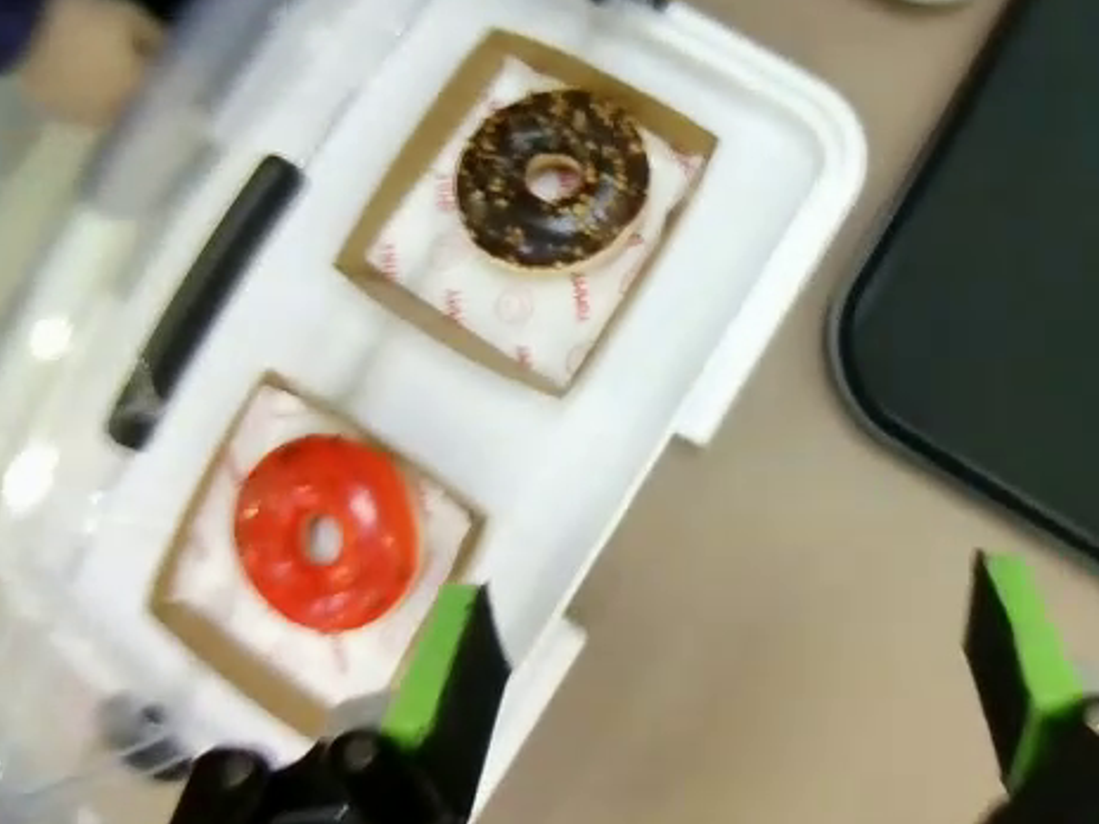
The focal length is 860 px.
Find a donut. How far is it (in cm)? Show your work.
Pixel: (579, 131)
Opposite edges: (455, 179), (647, 179)
Size in the image = 647 − 455 = 192 px
Actual size ≈ 8.9 cm
Distance from the camera = focal length × actual size / size in the image = 860 × 8.9 / 192 = 39.9 cm
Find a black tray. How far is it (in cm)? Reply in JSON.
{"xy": [1078, 320], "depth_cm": 40.9}
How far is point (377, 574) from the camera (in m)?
0.35
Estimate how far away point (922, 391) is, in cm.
40.4
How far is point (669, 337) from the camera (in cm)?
40.3
